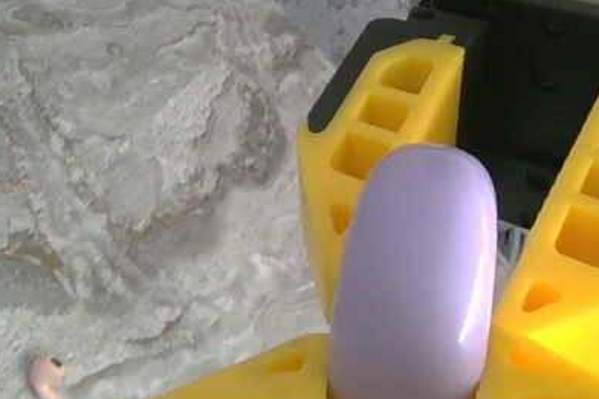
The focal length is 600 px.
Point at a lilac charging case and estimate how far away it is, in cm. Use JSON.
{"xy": [414, 297], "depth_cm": 6.9}
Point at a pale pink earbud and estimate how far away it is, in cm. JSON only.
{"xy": [48, 372], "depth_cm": 29.3}
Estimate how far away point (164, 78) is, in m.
0.47
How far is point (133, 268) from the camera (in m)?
0.37
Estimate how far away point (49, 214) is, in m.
0.35
